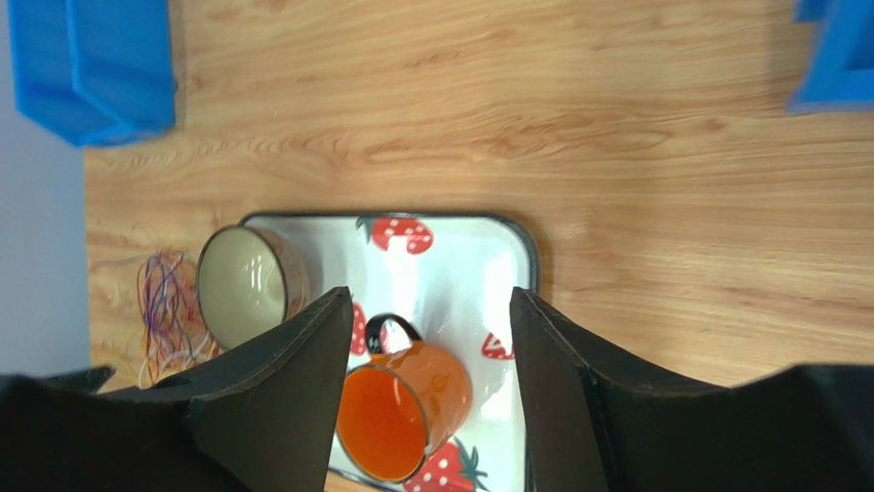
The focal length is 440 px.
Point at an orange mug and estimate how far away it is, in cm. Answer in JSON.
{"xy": [390, 412], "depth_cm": 39.3}
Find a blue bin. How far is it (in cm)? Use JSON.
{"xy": [92, 56], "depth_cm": 48.2}
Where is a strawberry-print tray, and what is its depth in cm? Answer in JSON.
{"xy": [429, 267], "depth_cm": 39.8}
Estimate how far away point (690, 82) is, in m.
0.299
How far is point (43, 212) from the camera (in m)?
0.694
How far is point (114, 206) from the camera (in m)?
0.652
